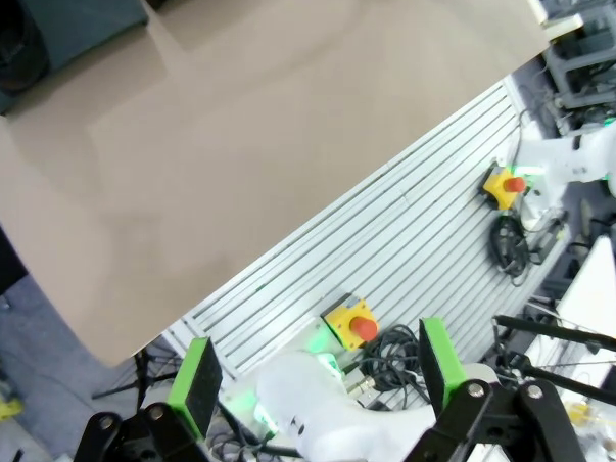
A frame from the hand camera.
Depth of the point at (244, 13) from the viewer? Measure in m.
~0.465 m
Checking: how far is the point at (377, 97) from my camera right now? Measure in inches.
~21.8 in
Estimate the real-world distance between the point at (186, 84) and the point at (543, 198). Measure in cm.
~87.9 cm
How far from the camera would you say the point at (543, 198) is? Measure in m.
~0.838 m
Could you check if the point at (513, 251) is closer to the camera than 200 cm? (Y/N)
Y
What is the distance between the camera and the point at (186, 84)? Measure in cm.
~44.4 cm
